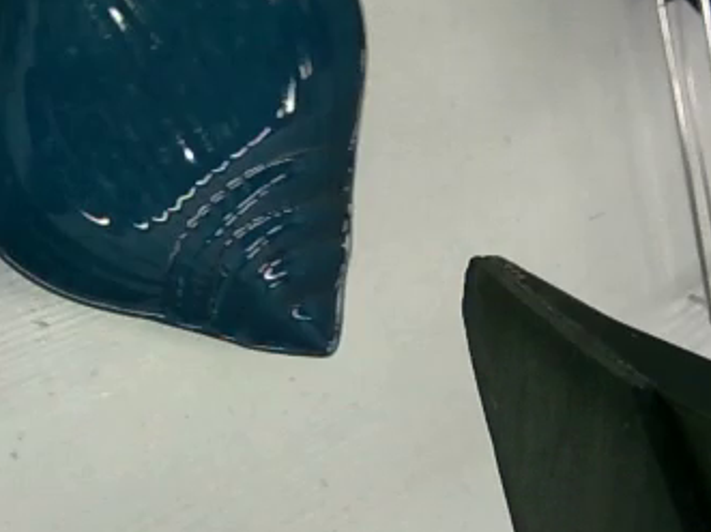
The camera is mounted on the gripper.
the surface at (181, 78) depth ... 267 millimetres
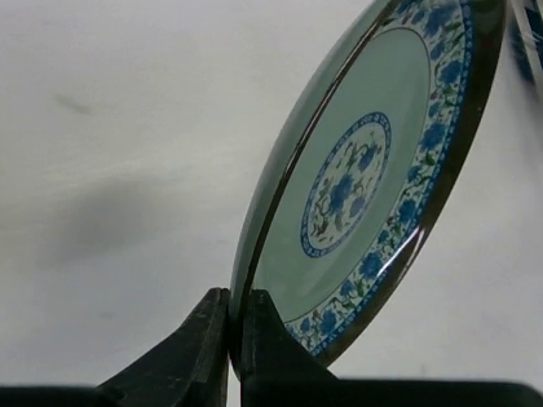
the surface at (281, 35) depth ... 400 millimetres
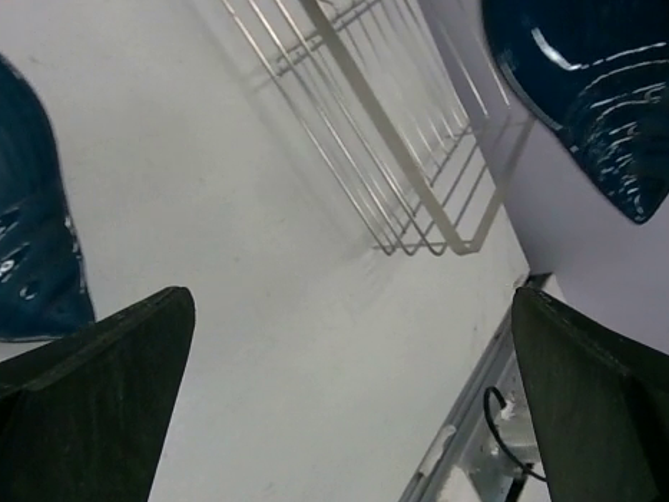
the surface at (307, 501) depth ... 431 millimetres
